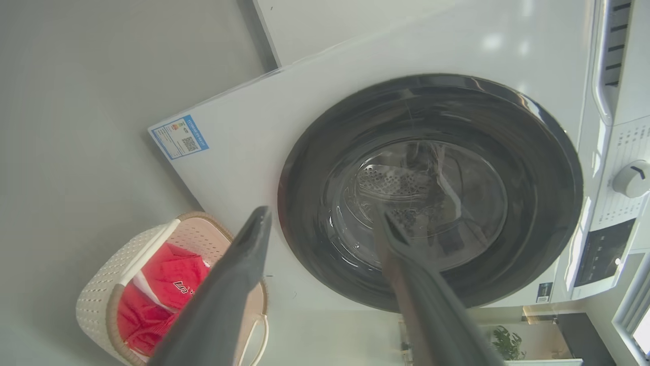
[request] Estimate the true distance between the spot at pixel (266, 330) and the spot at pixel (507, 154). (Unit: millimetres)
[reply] About 546 millimetres
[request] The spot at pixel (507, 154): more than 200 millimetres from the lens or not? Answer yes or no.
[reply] Yes
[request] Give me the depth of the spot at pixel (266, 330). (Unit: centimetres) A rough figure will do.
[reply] About 53 centimetres
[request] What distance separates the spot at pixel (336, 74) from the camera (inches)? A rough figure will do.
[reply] About 14 inches
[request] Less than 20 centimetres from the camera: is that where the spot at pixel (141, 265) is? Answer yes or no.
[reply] No
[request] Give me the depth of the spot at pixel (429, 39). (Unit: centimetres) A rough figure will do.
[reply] About 31 centimetres
